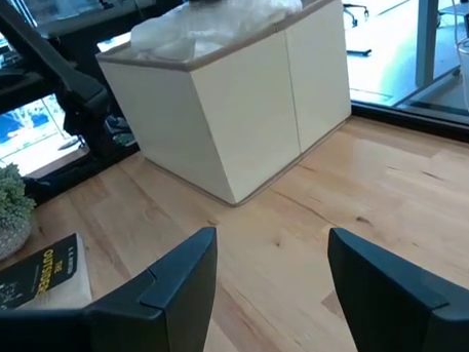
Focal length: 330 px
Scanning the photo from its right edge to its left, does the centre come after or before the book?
Before.
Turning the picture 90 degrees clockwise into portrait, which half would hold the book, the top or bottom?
Top.
